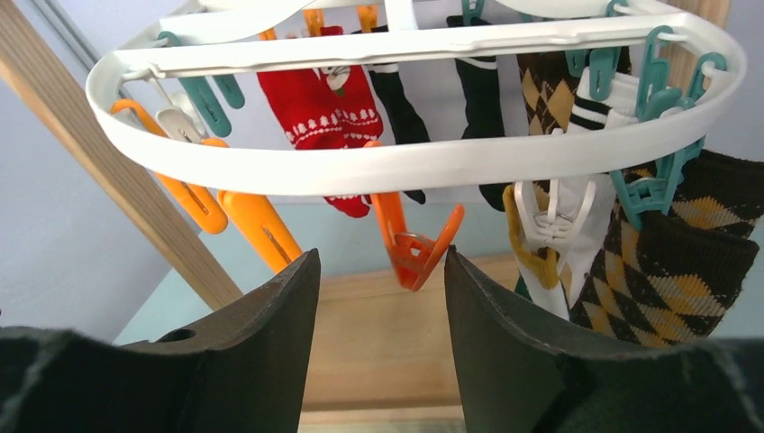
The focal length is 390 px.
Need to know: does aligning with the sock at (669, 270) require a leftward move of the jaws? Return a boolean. False
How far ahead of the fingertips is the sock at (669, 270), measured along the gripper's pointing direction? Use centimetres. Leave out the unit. 1.4
